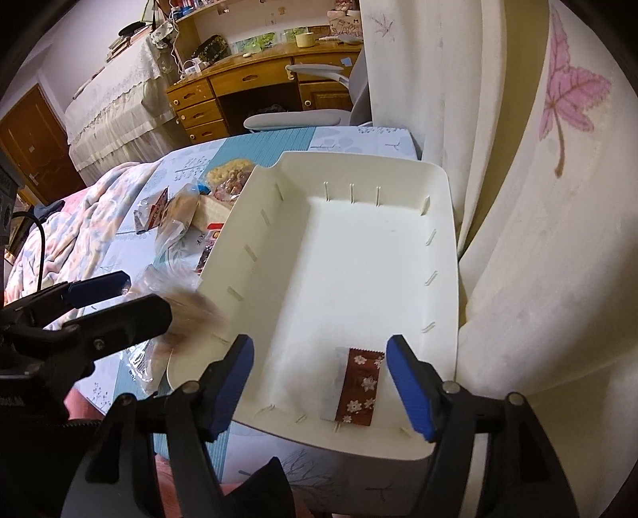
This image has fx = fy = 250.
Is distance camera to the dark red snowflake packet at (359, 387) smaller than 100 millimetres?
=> No
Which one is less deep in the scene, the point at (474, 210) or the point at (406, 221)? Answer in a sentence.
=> The point at (474, 210) sits closer.
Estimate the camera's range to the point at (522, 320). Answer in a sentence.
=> It's about 81 millimetres away.
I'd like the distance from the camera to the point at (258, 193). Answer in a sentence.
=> It's roughly 300 millimetres from the lens.
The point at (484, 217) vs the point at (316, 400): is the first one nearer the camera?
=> Yes
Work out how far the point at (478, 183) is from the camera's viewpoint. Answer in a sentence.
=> It's about 139 millimetres away.
